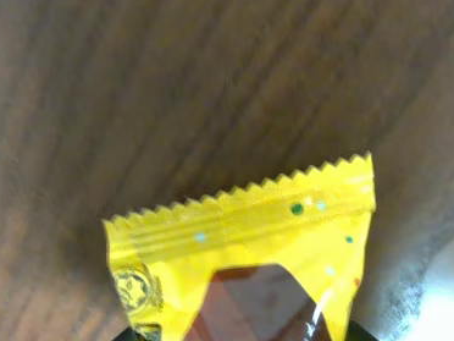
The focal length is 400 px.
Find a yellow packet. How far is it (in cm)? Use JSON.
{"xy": [236, 263], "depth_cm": 7.4}
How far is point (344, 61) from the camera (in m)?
0.077
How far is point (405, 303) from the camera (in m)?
0.090
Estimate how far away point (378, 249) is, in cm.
8.7
